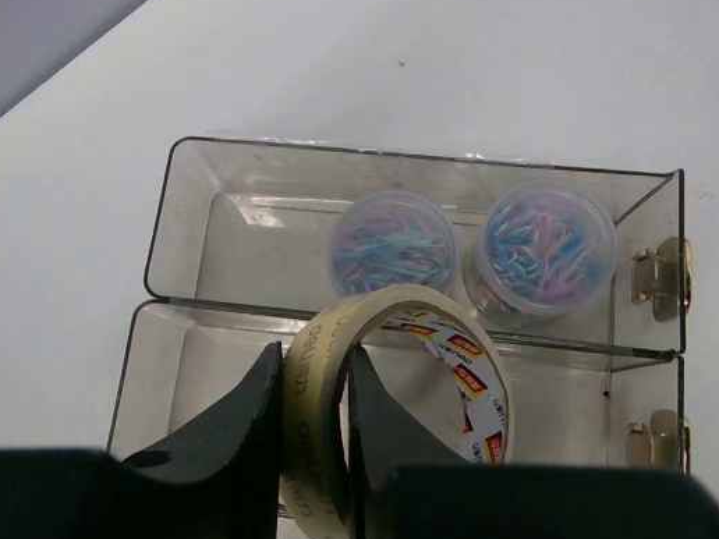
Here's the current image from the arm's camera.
By my estimate, the tan tape roll at (461,354) is 0.195 m from the camera.
The tan tape roll at (461,354) and the containers at (176,208) are 0.152 m apart.
Seen from the camera, the containers at (176,208) lie at a depth of 0.259 m.
The range from the camera to the point at (53,22) is 0.316 m.
The depth of the point at (605,187) is 0.248 m.
Relative to the camera, the point at (60,372) sits at a depth of 0.287 m.
